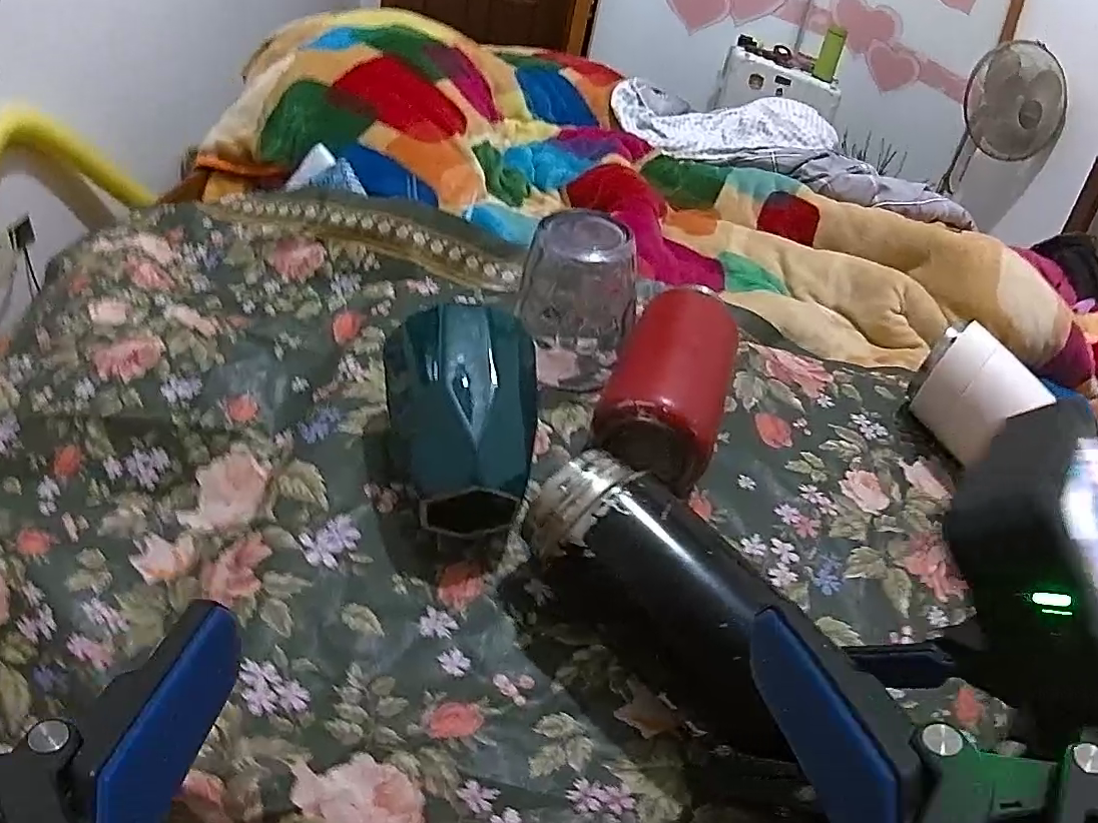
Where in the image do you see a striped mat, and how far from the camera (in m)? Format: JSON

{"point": null, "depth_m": null}

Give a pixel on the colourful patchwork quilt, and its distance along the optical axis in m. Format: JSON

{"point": [494, 129], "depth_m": 0.782}

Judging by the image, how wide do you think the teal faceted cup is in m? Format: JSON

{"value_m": 0.063}

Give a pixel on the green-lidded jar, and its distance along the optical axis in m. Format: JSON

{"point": null, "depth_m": null}

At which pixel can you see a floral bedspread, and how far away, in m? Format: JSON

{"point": [113, 430], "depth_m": 0.325}

